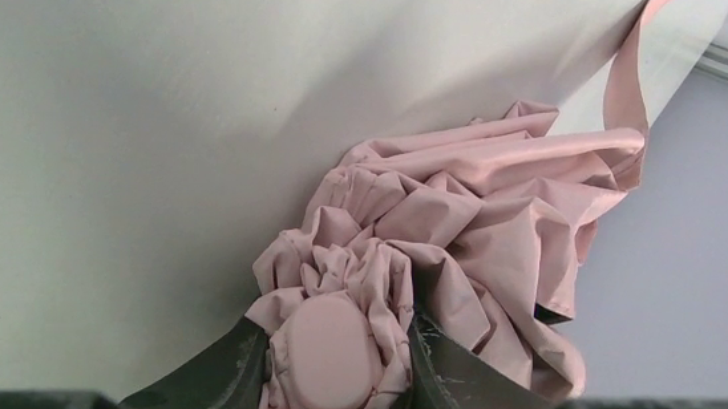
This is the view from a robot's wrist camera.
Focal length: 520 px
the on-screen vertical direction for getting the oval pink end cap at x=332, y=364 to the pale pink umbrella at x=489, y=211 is up
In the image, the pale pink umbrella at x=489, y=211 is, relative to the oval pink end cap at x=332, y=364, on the right.
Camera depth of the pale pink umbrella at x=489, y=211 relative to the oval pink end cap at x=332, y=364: farther.
